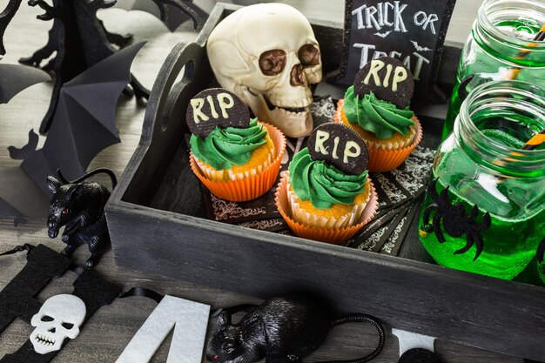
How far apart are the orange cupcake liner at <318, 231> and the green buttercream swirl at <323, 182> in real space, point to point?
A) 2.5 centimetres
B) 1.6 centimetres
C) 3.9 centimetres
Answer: C
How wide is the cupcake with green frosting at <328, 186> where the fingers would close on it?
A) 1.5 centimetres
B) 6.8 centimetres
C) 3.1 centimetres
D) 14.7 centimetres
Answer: B
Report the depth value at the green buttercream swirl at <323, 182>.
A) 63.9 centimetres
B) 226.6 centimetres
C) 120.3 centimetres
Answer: A
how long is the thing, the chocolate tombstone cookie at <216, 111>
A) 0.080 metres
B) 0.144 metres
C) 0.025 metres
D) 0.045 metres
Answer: D
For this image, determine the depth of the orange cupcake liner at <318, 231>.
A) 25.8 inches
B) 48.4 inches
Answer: A
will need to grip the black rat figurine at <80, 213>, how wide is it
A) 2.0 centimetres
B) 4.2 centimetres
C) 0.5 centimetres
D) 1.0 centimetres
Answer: B
